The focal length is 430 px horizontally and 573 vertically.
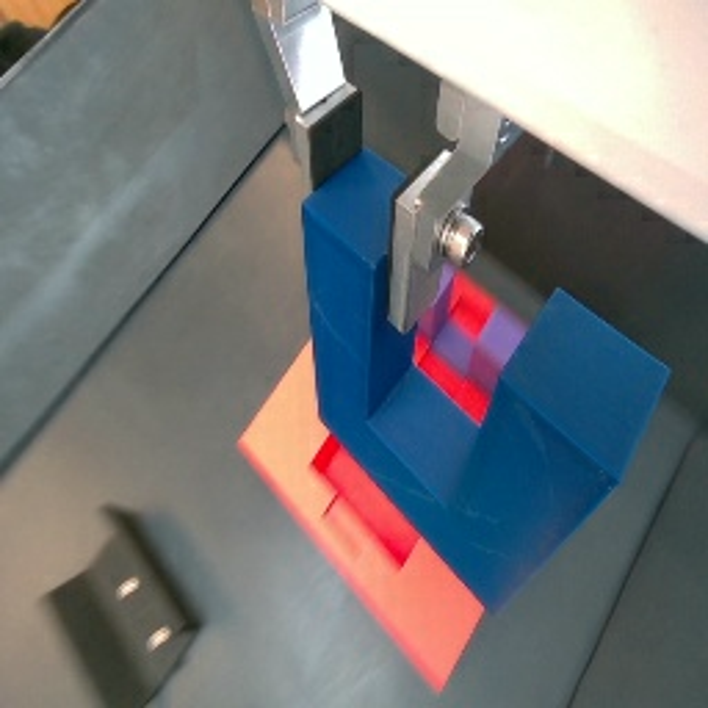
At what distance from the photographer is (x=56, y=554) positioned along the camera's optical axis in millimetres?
445

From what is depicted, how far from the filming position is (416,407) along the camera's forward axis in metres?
0.171

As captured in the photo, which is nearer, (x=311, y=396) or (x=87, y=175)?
(x=311, y=396)

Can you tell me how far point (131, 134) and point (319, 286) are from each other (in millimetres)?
466

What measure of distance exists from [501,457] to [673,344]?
0.373 metres

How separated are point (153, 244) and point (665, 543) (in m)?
0.576

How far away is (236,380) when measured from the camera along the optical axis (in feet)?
1.573

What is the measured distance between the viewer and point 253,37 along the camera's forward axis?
55.0 cm

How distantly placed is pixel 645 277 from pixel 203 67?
1.683 ft

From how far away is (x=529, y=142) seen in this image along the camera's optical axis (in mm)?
390

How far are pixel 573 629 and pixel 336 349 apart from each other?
0.346 metres

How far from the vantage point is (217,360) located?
1.606 ft

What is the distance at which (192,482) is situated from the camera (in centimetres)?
45.1

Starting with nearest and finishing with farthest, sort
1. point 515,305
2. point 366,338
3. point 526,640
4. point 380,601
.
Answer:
point 366,338, point 380,601, point 526,640, point 515,305

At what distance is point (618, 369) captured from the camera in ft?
0.334

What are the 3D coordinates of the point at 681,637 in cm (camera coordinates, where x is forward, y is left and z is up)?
(32.9, -25.8, -16.4)

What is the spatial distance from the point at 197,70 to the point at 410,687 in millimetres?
556

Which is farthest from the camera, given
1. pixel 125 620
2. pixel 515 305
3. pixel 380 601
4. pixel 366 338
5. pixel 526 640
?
pixel 515 305

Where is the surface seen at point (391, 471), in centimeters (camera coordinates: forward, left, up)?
(17.4, -1.8, -3.6)

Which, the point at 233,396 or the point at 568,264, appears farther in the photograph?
the point at 233,396

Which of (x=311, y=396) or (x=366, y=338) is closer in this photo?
(x=366, y=338)

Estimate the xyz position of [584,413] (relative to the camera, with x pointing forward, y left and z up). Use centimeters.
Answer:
(9.8, -5.4, -1.0)

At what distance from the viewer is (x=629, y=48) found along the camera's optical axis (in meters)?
0.056
